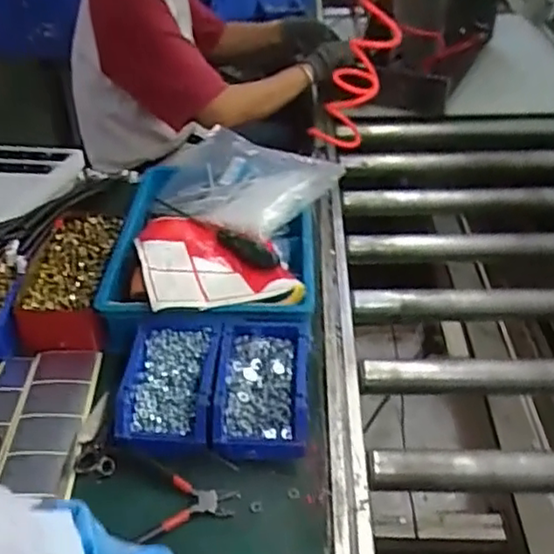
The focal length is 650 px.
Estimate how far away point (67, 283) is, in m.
0.90
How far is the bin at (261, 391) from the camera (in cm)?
76.9
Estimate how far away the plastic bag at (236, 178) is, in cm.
104.9
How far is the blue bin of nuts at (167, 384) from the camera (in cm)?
76.2
